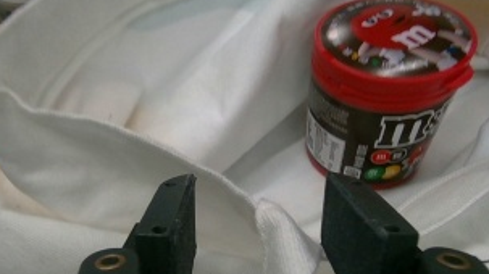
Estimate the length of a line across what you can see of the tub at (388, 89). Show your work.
Physical span: about 5.5 cm
Edge pixels: (313, 82), (454, 95)
Span in the image = sqrt((454 - 313)^2 + (95 - 82)^2) = 142 px
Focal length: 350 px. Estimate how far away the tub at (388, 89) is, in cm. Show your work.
Distance = focal length * physical span / span in the image = 350 * 5.5 / 142 = 13.6 cm
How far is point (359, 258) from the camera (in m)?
0.08
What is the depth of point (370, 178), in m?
0.17
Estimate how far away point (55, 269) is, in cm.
11.4
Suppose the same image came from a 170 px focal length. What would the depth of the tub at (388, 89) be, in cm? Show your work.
Distance = focal length * physical span / span in the image = 170 * 5.5 / 142 = 6.6 cm
